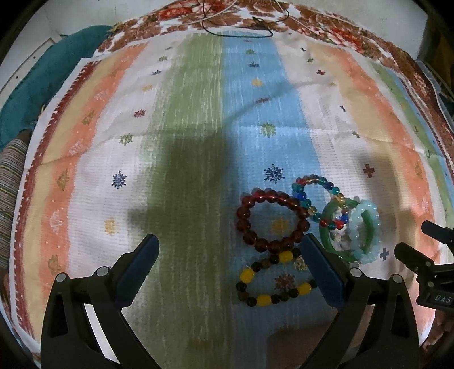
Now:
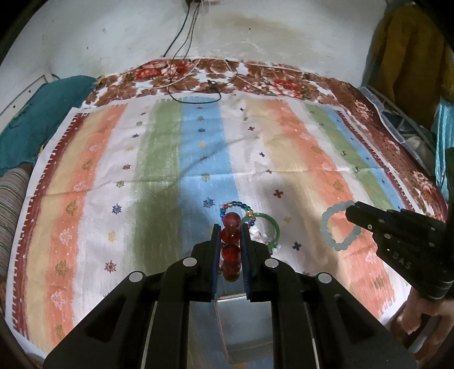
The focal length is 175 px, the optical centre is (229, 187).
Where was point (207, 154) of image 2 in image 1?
[267, 95]
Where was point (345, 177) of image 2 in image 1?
[422, 160]
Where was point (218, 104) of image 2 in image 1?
[271, 40]
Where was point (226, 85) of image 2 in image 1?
[276, 24]
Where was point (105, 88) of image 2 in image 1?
[122, 32]
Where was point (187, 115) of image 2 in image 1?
[232, 47]
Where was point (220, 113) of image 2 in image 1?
[276, 49]
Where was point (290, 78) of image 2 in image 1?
[348, 30]
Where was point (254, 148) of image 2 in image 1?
[332, 97]
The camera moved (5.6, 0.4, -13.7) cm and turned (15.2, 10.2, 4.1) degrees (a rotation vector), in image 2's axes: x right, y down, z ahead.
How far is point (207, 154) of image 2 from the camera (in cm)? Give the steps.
In image 1: (267, 95)
Lens distortion: too large to triangulate
Estimated depth ≈ 40.7 cm
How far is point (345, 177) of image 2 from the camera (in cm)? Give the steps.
In image 1: (422, 160)
Lens distortion: too large to triangulate
Estimated depth ≈ 42.4 cm
